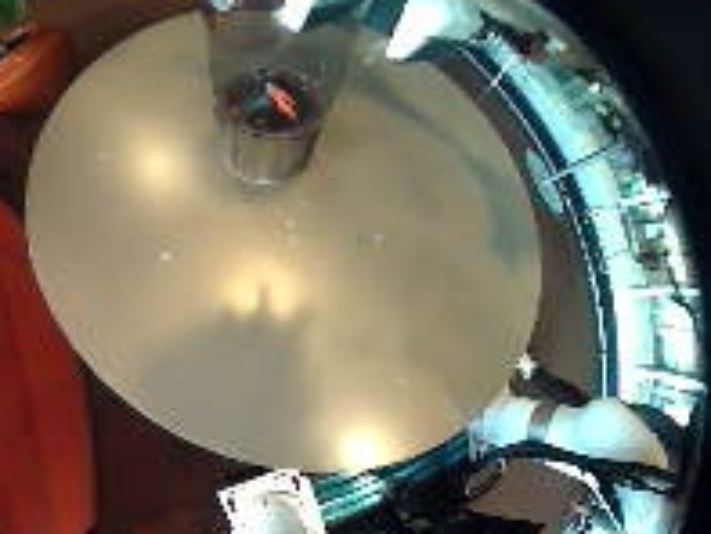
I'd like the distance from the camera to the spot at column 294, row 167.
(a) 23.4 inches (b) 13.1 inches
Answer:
(b)
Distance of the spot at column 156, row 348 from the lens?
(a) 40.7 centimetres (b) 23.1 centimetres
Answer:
(b)
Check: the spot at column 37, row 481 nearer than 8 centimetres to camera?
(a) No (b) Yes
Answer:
(a)
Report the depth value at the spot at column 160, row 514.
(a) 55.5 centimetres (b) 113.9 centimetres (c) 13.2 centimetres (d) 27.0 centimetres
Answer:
(a)
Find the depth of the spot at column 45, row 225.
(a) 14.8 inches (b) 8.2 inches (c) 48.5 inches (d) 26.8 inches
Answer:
(b)
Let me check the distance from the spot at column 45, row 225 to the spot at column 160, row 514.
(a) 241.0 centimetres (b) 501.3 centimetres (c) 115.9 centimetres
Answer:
(c)
